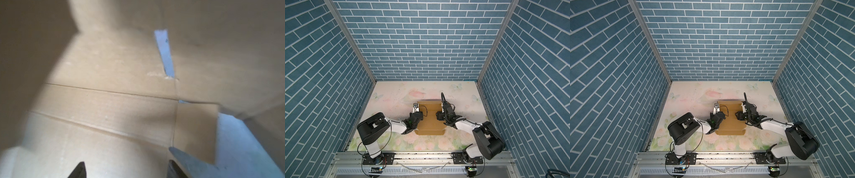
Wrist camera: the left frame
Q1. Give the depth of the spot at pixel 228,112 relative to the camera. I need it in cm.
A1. It's about 12.5 centimetres away.

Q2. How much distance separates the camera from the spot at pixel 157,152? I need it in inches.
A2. Roughly 5.2 inches from the viewpoint.

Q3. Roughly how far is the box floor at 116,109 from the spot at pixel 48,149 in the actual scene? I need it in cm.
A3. They're about 10.0 centimetres apart.

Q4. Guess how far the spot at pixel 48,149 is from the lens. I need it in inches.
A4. About 6.3 inches.

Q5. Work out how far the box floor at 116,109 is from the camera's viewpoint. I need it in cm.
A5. Estimated at 15.0 centimetres.

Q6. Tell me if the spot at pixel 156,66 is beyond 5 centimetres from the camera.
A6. Yep

